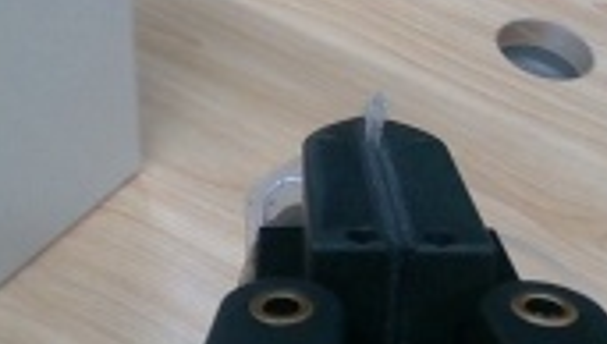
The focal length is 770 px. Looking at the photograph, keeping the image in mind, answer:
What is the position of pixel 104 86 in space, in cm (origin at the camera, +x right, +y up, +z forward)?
(-6.7, 2.9, 25.9)

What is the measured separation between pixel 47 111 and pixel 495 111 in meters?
0.201

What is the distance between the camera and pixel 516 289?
0.257 feet

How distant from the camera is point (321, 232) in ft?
0.277

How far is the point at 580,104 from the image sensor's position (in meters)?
0.361

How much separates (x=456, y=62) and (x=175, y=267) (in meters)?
0.178

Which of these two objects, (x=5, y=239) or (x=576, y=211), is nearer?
(x=5, y=239)

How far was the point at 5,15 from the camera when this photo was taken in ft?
0.671

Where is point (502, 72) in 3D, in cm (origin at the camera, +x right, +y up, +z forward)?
(9.6, 4.8, 37.2)

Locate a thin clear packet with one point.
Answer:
(374, 111)

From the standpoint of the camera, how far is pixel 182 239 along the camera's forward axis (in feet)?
0.936

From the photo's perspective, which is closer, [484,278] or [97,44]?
[484,278]

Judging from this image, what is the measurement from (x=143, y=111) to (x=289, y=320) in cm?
26.8

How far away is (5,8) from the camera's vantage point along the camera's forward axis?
203 mm

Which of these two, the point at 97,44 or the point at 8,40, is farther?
the point at 97,44

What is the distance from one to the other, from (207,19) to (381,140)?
0.900ft

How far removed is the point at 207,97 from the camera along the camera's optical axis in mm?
339

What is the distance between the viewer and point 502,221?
30.7cm
